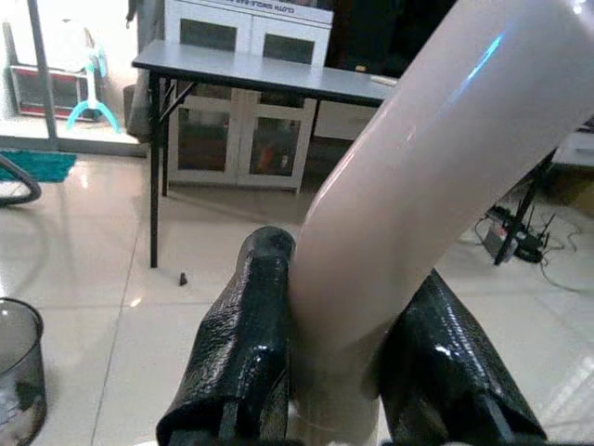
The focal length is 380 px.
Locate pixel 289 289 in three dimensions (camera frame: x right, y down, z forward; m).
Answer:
(-0.002, 0.012, 0.064)

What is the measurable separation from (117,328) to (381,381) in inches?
43.33

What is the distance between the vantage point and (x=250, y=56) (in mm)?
1413

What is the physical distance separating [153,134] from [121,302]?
1.598ft

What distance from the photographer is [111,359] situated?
94.0 cm

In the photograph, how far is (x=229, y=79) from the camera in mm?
987

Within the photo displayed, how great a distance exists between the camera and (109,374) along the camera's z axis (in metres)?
0.909

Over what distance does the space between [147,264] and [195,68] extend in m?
0.640

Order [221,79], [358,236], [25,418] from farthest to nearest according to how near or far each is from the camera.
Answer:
[221,79] > [25,418] > [358,236]

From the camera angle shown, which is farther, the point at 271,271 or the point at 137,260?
the point at 137,260

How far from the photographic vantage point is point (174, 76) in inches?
38.04

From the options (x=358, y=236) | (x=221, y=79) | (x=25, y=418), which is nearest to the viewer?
(x=358, y=236)

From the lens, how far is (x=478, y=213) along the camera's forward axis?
0.207ft

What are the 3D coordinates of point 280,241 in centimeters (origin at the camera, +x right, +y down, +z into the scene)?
(-0.3, 0.4, 7.5)

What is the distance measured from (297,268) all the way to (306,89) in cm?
102.8

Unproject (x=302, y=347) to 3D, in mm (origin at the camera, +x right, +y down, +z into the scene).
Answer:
(1, 23, 69)

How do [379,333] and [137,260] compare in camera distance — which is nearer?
[379,333]

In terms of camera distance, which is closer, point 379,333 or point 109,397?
point 379,333

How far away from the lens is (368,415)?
76 millimetres

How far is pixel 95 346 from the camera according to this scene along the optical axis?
96.2 cm

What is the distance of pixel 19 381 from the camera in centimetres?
70.2

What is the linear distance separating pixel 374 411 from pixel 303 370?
0.065 feet
